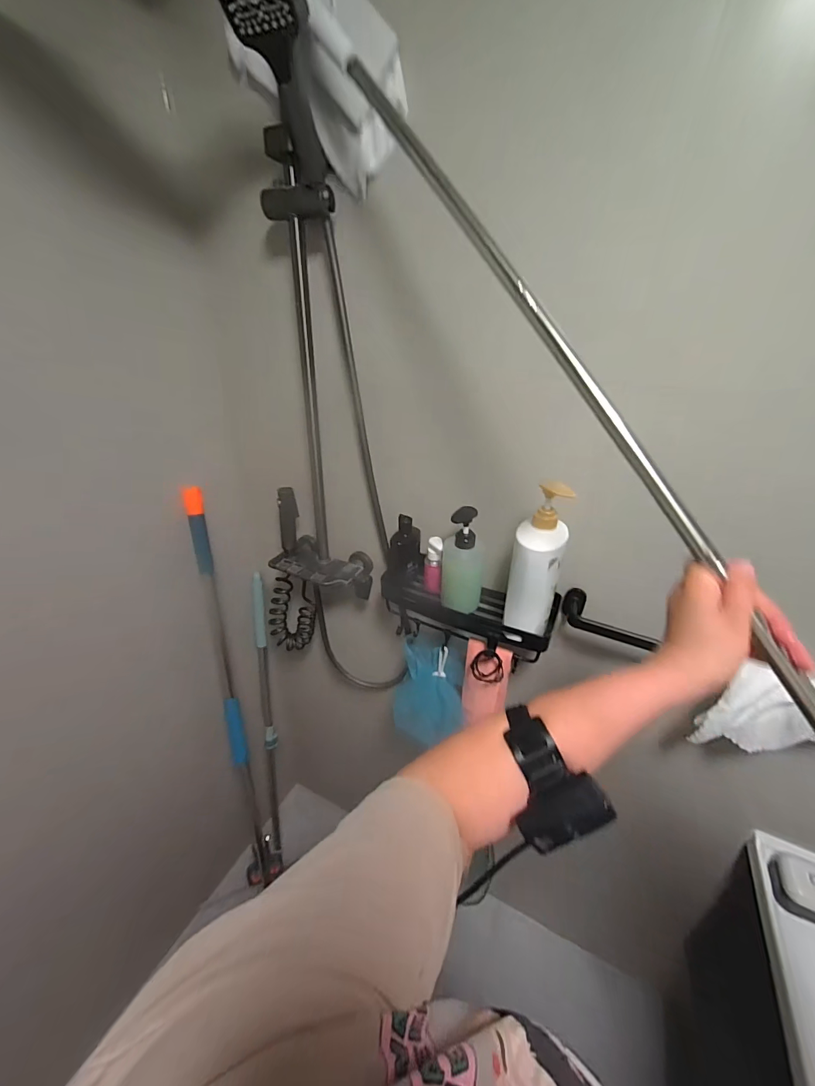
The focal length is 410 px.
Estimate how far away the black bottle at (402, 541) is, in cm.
79.4
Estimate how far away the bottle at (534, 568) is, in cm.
63.1
